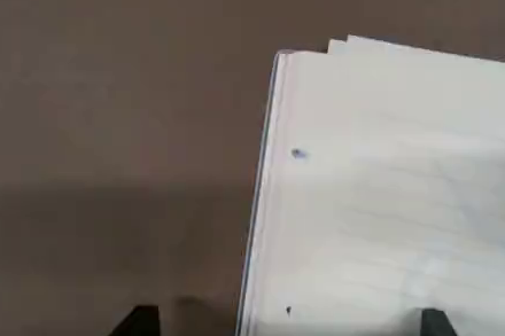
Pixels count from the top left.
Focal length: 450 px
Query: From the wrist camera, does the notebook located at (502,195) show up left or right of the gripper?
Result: right
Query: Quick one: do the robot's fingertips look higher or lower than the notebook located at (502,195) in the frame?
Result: lower
